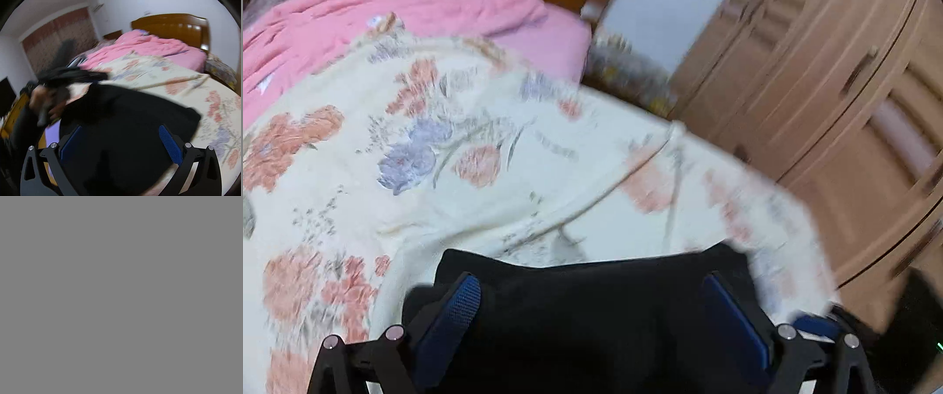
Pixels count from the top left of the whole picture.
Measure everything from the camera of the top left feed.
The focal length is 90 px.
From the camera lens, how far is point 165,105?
178 millimetres

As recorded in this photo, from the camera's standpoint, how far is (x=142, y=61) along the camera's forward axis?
1.743 ft

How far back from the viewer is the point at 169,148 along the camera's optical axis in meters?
0.077

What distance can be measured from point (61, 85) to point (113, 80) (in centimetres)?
29.1

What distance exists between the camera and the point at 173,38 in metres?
1.107

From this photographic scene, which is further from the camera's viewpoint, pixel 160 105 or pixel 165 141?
pixel 160 105

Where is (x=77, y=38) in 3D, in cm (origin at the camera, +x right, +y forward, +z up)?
(-186.4, 304.0, 264.9)

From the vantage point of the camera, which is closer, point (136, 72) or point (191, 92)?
point (191, 92)

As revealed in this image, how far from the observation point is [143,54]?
77.2 cm

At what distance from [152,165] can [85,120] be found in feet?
0.555

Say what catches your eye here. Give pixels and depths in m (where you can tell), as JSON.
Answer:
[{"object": "curtained window", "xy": [57, 39]}, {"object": "pants", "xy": [128, 113], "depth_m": 0.180}]

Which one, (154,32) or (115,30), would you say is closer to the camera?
(154,32)

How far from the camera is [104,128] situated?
175 mm

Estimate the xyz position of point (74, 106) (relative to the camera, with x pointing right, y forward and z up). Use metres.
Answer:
(-0.136, 0.248, -0.020)

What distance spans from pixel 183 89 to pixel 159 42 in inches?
45.96

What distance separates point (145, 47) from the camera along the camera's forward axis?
88.6 cm

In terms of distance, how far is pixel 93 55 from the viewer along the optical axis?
1.098m

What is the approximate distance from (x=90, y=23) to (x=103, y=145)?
4.702 m
